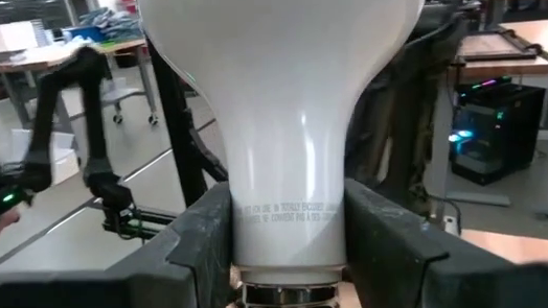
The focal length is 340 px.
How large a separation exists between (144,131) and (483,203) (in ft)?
11.286

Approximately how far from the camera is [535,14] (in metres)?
3.412

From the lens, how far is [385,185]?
1.479 ft

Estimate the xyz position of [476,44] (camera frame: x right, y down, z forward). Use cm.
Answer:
(122.2, -66.6, 211.0)

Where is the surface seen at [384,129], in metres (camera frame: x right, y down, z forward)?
(0.128, -0.028, 0.405)

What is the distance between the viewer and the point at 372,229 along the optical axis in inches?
3.13

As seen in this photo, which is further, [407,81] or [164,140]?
[164,140]

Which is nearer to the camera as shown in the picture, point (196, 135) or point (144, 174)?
point (196, 135)

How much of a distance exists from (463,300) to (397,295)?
0.020 meters

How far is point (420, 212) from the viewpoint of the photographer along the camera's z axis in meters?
0.481

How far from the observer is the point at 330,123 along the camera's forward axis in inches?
3.65

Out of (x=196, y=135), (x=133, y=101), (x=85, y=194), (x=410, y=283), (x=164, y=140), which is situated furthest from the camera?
(x=133, y=101)

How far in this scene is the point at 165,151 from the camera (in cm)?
336.1

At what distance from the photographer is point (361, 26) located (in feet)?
0.282

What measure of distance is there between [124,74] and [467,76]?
14.961 ft

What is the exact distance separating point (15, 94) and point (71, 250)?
7.250ft

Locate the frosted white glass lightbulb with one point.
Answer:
(279,79)

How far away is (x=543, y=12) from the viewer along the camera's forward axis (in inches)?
133.18
